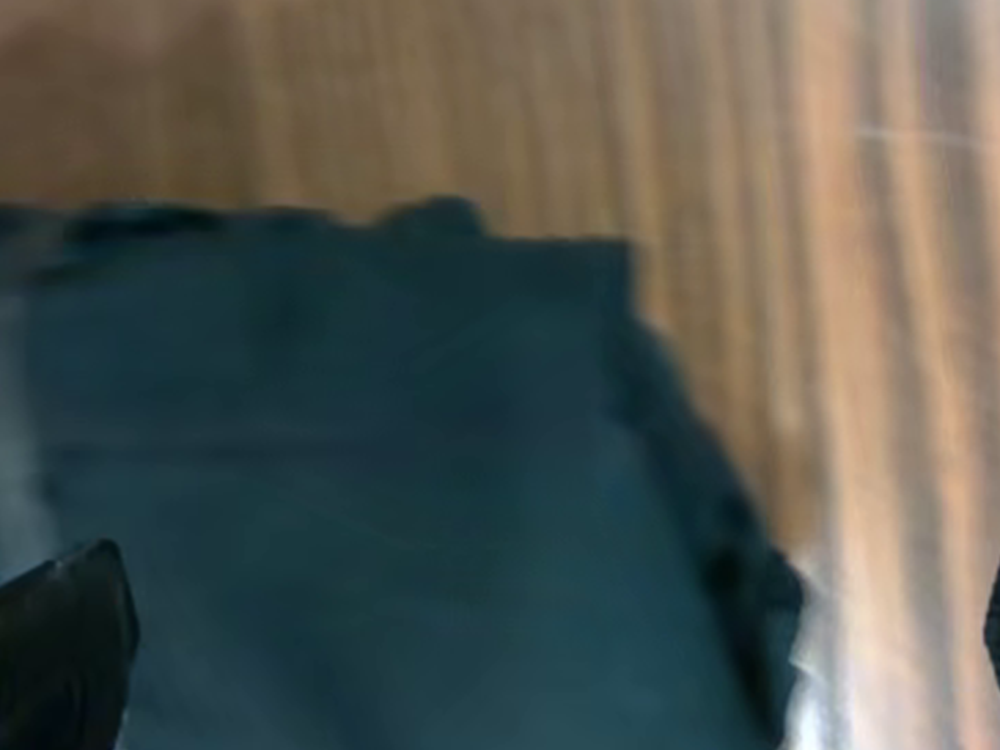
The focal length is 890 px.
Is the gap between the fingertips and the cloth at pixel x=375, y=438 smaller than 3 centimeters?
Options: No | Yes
No
